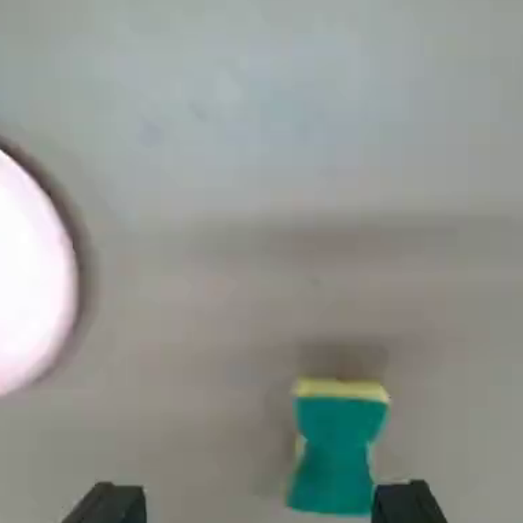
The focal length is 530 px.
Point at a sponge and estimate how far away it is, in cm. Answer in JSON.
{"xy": [342, 415], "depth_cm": 37.0}
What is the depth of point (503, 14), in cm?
32.5
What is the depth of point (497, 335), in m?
0.387
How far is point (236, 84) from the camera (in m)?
0.340
